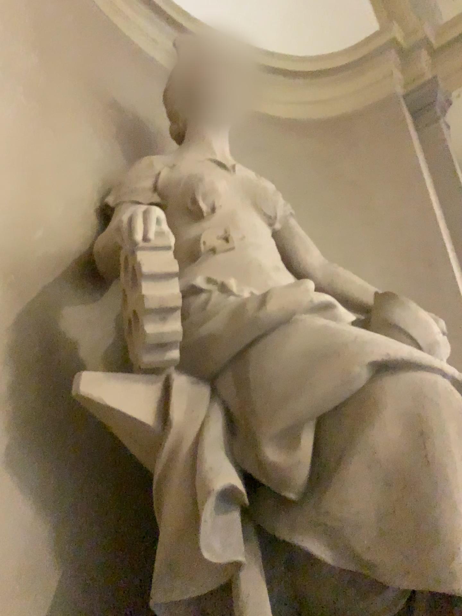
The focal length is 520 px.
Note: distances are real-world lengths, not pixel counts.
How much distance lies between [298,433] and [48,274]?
1210mm

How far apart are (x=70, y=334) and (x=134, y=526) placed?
83 centimetres

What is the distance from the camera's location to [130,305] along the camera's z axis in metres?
1.75

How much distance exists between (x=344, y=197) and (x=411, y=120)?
82cm

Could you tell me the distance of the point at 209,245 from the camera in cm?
221

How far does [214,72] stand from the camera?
2.66 m

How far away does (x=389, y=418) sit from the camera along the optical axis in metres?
1.36

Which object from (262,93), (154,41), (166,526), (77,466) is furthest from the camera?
(262,93)

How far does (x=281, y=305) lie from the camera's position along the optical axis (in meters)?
1.65

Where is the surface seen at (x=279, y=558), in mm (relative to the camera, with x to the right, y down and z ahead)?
(141, 754, 1552)

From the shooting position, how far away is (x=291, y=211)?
3.15 m

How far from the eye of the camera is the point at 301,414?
4.66ft

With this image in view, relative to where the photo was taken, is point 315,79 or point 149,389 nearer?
point 149,389

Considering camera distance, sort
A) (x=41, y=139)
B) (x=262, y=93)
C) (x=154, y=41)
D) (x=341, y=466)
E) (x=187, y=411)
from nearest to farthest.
(x=341, y=466)
(x=187, y=411)
(x=41, y=139)
(x=154, y=41)
(x=262, y=93)

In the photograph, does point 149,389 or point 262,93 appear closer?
point 149,389

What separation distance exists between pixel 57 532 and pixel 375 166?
3.23 metres

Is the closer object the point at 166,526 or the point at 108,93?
the point at 166,526

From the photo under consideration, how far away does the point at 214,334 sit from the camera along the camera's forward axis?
1680mm

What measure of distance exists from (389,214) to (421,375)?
2516 mm

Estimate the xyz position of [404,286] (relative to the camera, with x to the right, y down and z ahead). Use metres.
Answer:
(1.15, -0.13, 3.46)

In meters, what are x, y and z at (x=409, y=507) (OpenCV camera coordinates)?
(0.43, 0.49, 1.27)

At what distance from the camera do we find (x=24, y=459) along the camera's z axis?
66.9 inches

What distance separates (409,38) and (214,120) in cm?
243
